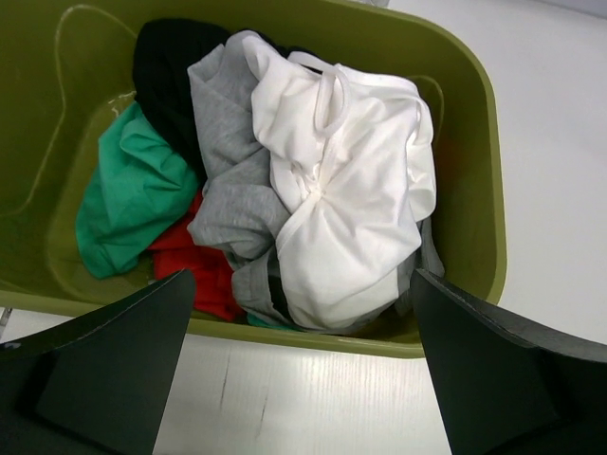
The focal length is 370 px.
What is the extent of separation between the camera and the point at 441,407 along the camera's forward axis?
11.8 cm

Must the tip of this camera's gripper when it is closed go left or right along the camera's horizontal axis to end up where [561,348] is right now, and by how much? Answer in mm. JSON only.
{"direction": "right", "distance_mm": 51}

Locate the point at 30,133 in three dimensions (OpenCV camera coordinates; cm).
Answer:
(-23.1, -8.4, 31.0)

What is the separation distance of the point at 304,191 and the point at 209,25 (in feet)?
0.546

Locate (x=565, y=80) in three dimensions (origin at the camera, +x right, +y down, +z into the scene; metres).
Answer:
(0.388, -0.229, 0.549)

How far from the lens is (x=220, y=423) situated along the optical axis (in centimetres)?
34.4

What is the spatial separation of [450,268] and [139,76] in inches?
11.28

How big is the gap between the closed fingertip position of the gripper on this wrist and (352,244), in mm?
97

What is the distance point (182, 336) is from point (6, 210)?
253 mm

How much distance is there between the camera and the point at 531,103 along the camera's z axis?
1.719 ft

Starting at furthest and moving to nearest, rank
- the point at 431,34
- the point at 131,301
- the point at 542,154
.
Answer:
the point at 542,154 > the point at 431,34 > the point at 131,301

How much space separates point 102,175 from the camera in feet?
0.934

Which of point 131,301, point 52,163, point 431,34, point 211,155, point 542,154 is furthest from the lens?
point 542,154

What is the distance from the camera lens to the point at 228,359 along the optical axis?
1.188ft

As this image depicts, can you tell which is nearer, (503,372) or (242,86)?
(503,372)

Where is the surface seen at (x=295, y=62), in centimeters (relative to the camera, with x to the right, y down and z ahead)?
(-0.7, -11.5, 24.8)

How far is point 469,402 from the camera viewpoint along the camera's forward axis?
97 millimetres

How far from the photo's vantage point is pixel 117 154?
0.287 m

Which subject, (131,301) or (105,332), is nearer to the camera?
(105,332)

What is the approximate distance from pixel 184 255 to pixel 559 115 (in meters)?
0.542

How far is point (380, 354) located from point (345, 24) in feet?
0.875

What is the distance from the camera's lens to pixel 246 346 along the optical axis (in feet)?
1.207

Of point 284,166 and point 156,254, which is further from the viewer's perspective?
point 156,254

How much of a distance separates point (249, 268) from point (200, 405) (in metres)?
0.162

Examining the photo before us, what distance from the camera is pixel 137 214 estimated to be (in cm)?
28.9

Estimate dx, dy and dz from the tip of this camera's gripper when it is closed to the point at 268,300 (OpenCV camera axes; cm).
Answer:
(-2.5, 3.1, 12.0)

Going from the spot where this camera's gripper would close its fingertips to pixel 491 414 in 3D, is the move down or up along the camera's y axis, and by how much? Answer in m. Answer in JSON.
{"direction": "down", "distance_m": 0.025}
